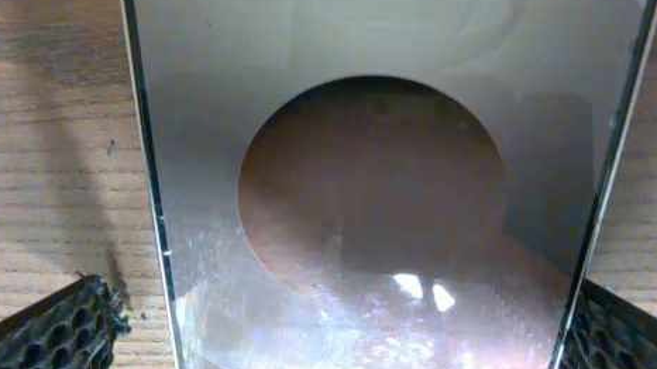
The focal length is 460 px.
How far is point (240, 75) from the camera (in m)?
0.068
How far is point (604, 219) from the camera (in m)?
0.088
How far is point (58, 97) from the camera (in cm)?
8.2
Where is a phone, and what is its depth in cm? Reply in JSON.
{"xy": [388, 37], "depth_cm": 6.6}
